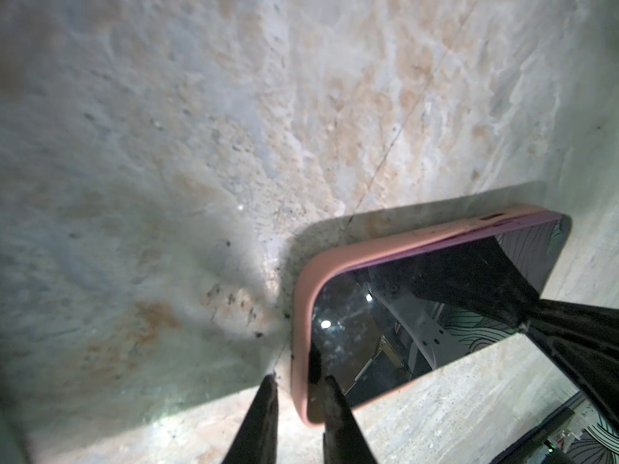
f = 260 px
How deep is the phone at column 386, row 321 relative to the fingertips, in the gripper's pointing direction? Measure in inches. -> 0.5
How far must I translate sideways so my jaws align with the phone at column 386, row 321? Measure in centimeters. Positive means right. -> 3.5
